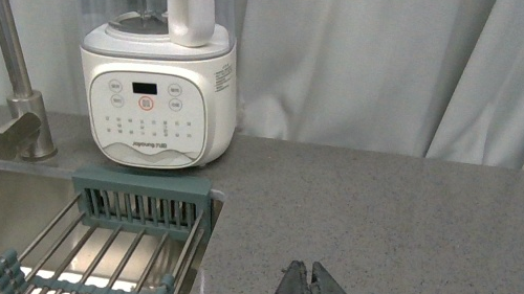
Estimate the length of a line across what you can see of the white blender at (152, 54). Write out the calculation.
Real size ~ 18.8 cm
Edge pixels: (82, 54), (235, 54)
Size in pixels = 235 - 82 = 153 px
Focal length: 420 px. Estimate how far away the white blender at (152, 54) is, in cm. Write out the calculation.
Depth = focal length * real size / size in pixels = 420 * 18.8 / 153 = 51.6 cm
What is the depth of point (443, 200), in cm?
59.0
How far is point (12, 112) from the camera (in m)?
0.566
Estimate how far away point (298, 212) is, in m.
0.540
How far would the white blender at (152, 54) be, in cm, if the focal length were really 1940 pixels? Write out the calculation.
Depth = focal length * real size / size in pixels = 1940 * 18.8 / 153 = 238.4 cm
